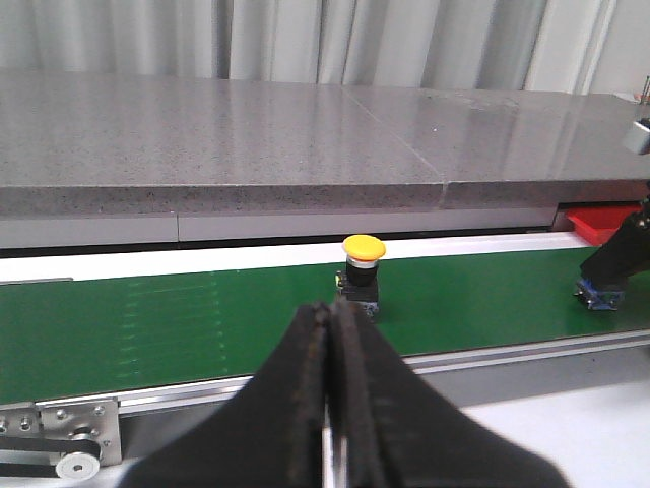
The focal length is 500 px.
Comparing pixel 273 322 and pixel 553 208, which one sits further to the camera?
pixel 553 208

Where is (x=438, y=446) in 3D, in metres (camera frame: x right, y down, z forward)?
(0.014, 0.028, 0.063)

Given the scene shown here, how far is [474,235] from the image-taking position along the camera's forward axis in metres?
0.788

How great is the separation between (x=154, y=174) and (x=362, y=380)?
0.619 metres

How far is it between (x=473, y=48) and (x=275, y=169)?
0.900 metres

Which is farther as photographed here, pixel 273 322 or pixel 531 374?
pixel 531 374

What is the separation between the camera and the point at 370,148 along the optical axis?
82.5cm

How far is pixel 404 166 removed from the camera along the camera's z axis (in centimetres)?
76.2

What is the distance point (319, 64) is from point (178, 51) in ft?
1.133

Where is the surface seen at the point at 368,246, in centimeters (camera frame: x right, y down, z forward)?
(3.8, 2.2, 44.6)

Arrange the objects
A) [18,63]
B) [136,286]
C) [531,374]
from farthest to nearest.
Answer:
[18,63] → [531,374] → [136,286]

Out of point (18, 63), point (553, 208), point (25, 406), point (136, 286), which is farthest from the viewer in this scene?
point (18, 63)

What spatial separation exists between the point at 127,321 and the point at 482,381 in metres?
0.341

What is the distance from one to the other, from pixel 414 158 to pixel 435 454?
762mm

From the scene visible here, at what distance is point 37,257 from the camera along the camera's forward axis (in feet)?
2.046

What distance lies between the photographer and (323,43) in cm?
125.4

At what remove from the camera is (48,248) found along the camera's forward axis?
2.092ft

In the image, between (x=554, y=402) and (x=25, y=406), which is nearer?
(x=25, y=406)

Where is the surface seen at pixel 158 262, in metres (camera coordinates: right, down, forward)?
(-0.213, 0.053, 0.638)

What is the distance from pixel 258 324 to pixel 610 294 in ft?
1.111

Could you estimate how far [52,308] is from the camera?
437 millimetres

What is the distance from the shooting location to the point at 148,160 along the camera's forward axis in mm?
692

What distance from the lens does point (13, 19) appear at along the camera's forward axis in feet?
3.526
